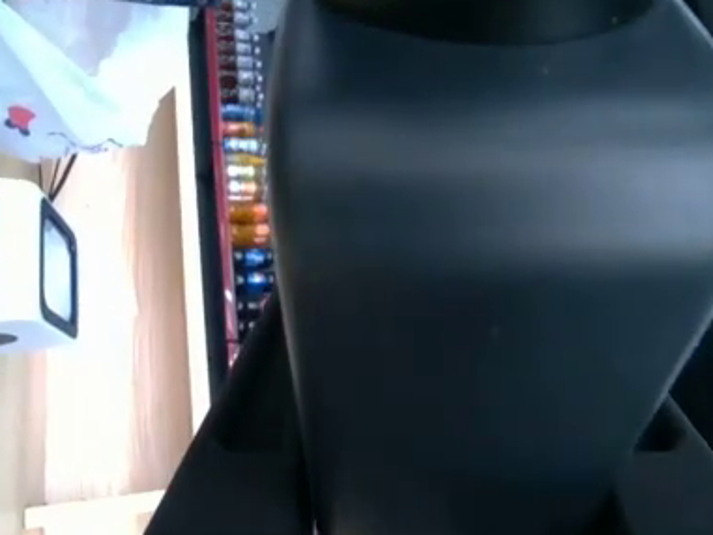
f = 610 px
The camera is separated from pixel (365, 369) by 5.6 centimetres.
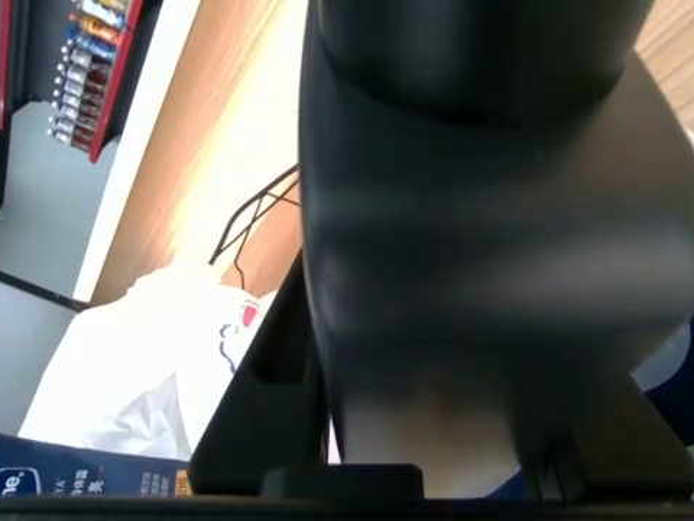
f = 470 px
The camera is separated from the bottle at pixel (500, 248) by 4.5 centimetres.
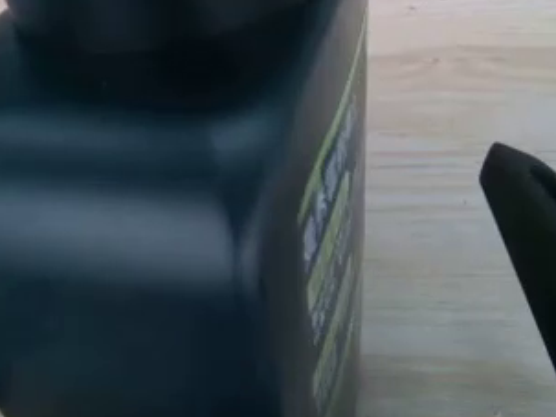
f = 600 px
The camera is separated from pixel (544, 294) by 10.4 centimetres.
